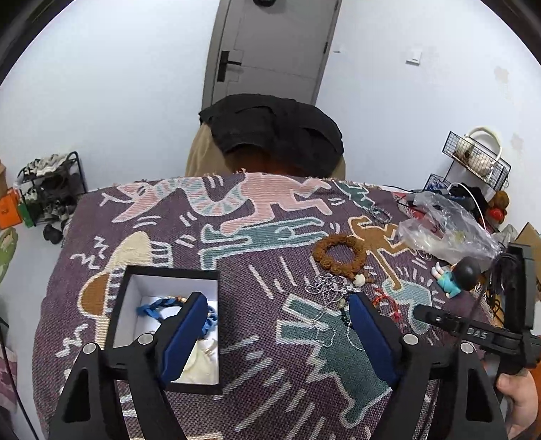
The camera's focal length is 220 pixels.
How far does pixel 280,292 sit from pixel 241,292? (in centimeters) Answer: Best guess: 5.1 centimeters.
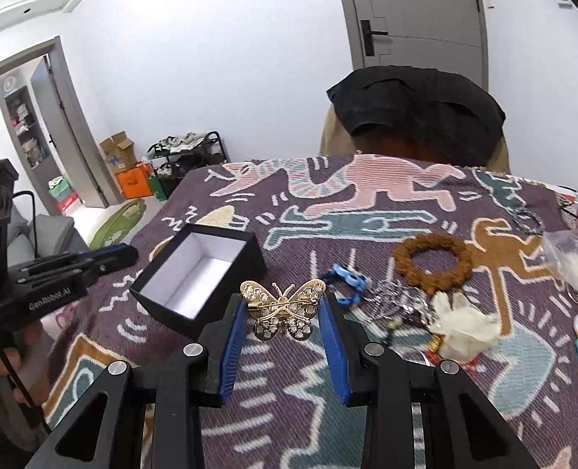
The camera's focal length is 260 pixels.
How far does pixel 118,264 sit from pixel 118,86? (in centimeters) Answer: Best guess: 240.8 centimeters.
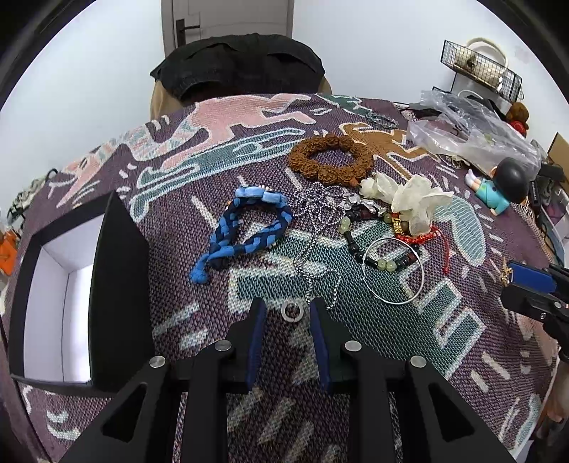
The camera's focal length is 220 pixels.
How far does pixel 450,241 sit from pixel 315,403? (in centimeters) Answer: Best guess: 18.2 centimeters.
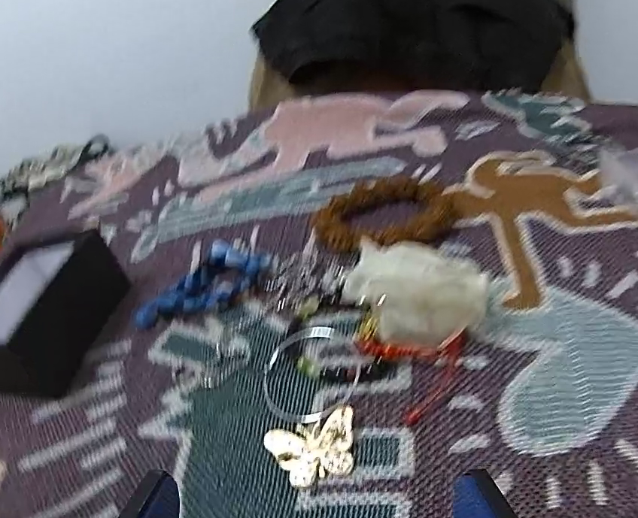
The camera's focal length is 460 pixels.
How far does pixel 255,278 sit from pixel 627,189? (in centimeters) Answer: Best guess: 25.7 centimeters.
